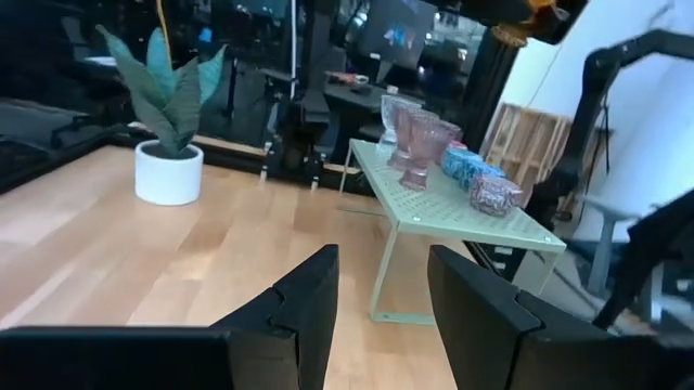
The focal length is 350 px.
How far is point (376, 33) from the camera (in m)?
1.155
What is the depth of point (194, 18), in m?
3.042
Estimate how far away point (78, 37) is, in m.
1.810
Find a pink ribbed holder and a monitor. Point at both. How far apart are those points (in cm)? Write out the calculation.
Pink ribbed holder: at (495, 193), depth ≈ 43.0 cm
Monitor: at (398, 26), depth ≈ 126.0 cm
Offset in the image plane ≈ 61.5 cm
Depth offset = 126.0 - 43.0 = 83.0 cm
Distance = sqrt(offset in the image plane^2 + depth offset^2) = sqrt(61.5^2 + 83.0^2) = 103.3 cm
